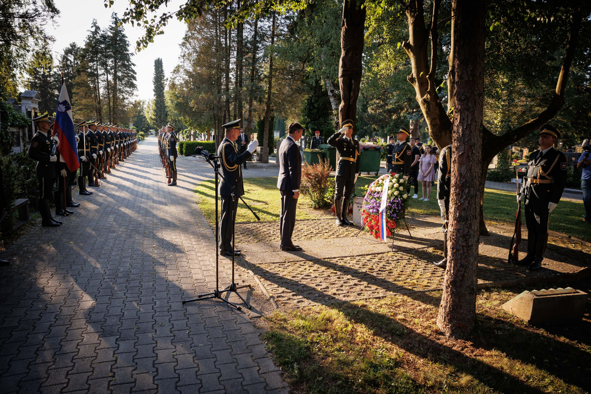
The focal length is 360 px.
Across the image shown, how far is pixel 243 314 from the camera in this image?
14.4 feet

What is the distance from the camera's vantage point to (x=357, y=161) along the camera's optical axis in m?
9.04

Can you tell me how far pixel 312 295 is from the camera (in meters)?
4.96

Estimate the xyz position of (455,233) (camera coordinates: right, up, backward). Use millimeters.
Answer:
(1696, -385, -3840)

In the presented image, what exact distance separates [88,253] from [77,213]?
388 cm

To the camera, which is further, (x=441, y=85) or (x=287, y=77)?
(x=287, y=77)

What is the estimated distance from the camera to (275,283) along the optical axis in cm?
534

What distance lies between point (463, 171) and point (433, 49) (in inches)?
194

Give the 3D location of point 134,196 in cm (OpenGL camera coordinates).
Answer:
(-568, 1, -1278)

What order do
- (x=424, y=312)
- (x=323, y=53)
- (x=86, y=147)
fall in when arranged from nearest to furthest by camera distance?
(x=424, y=312) < (x=86, y=147) < (x=323, y=53)

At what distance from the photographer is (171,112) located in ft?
197

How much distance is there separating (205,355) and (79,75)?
58.0 meters

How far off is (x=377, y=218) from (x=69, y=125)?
746 cm

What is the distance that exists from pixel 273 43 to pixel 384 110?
26023 mm

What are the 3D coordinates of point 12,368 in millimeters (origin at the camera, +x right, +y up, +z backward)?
(-2522, -1528, -3234)

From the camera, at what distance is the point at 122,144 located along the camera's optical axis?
2634 cm

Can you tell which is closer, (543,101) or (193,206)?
(193,206)

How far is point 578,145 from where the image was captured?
32375 millimetres

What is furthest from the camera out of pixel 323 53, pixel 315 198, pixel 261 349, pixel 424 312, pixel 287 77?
pixel 287 77

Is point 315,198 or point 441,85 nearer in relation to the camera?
point 441,85

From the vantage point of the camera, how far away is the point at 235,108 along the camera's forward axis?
90.2 ft

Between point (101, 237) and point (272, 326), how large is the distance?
5180mm

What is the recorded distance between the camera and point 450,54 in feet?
17.5
